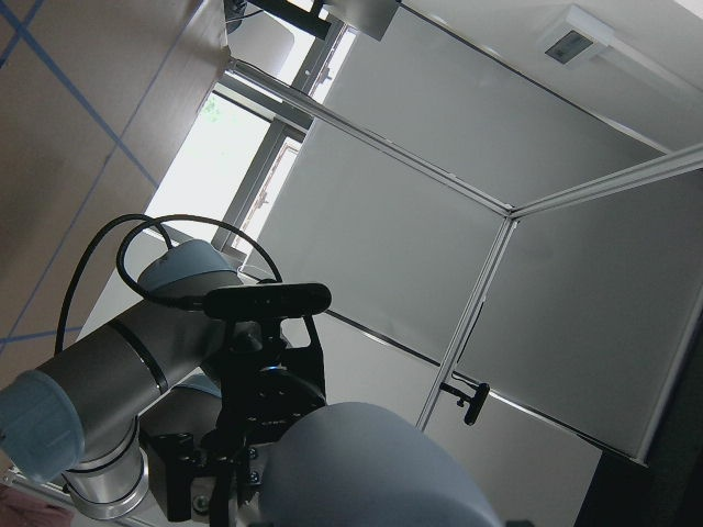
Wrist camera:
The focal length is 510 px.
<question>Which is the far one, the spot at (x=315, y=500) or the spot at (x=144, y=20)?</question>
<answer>From the camera's viewpoint, the farther of the spot at (x=315, y=500) and the spot at (x=144, y=20) is the spot at (x=144, y=20).</answer>
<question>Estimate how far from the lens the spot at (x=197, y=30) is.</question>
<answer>The spot at (x=197, y=30) is at a depth of 102.1 cm.</answer>
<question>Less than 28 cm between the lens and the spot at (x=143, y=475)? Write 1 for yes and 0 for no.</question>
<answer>0</answer>
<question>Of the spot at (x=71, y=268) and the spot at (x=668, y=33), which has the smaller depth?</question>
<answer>Comparing how far the spot at (x=71, y=268) and the spot at (x=668, y=33) are from the camera, the nearer is the spot at (x=71, y=268).</answer>
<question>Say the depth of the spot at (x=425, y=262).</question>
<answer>Measured from the camera, the spot at (x=425, y=262) is 245.8 cm away.</answer>
